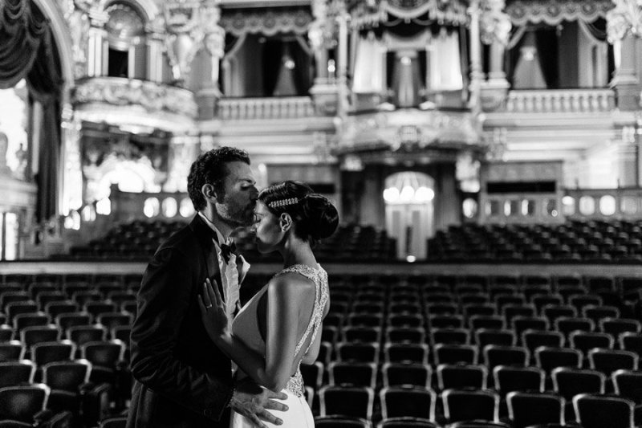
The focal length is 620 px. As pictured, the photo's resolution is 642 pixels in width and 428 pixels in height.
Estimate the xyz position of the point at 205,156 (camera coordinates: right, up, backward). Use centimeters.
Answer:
(-31, 16, -169)

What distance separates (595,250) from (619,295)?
2067mm

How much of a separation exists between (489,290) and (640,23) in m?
9.54

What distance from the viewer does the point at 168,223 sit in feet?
41.6

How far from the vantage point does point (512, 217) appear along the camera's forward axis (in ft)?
44.2

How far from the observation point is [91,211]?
1208 centimetres

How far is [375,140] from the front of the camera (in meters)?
13.1

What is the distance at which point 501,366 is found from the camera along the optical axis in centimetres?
416

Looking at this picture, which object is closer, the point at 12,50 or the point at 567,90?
the point at 12,50

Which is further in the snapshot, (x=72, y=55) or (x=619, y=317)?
(x=72, y=55)

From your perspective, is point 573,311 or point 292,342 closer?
point 292,342

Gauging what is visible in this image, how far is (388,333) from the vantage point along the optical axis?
5.46 metres

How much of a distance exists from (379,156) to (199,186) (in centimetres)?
1183

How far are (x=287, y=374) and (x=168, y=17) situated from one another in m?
14.9

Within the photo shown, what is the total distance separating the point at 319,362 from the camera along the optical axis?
4.31m

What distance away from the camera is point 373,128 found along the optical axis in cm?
1316

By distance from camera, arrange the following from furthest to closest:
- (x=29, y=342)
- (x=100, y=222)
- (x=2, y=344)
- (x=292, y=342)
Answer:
(x=100, y=222)
(x=29, y=342)
(x=2, y=344)
(x=292, y=342)

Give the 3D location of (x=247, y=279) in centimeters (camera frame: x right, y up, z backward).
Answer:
(-78, -69, -663)

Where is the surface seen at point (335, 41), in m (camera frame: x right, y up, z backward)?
(0.34, 4.17, -15.07)

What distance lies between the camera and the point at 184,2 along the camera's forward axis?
15.1 m

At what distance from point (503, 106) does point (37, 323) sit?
11.6 m

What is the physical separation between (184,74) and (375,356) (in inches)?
469

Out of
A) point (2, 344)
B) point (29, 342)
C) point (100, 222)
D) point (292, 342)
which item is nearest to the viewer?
point (292, 342)
